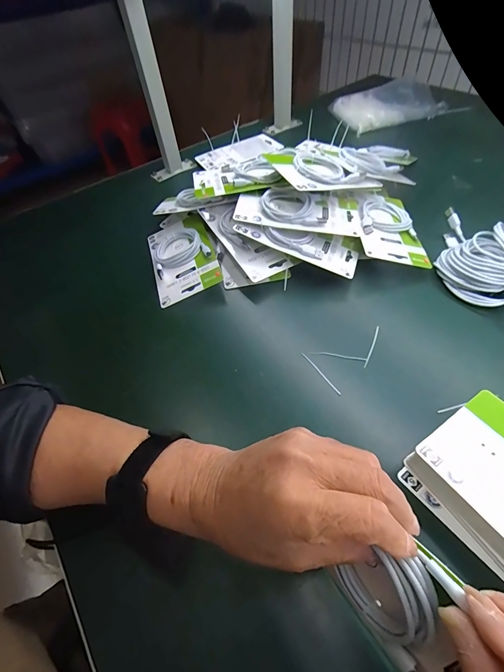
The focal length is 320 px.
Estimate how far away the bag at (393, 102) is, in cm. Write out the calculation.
Edges: (331, 114), (430, 90)
Real size ≈ 23.9 cm
Size in the image = sqrt((430 - 331)^2 + (114 - 90)^2) = 102 px
Depth = focal length * real size / size in the image = 320 * 23.9 / 102 = 75.0 cm
